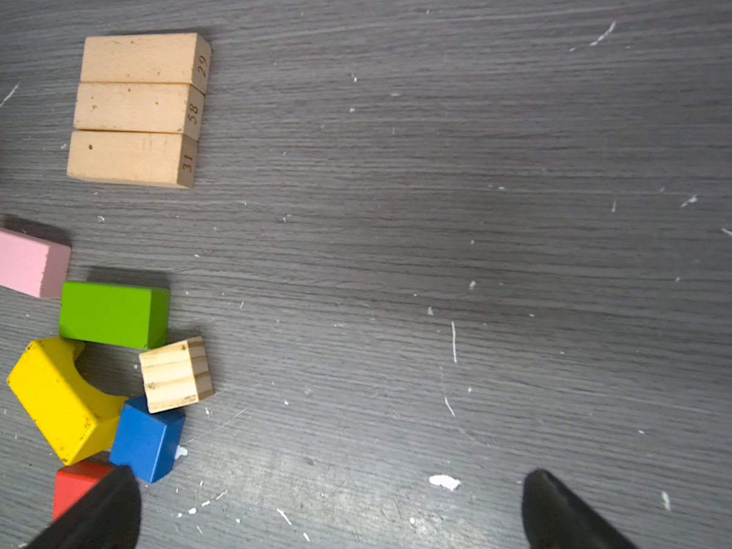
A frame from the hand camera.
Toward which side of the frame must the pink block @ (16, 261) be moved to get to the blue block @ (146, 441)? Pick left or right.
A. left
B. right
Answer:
B. right
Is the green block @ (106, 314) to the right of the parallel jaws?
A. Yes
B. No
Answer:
B. No
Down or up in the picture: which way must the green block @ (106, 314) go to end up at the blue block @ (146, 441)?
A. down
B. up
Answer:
A. down
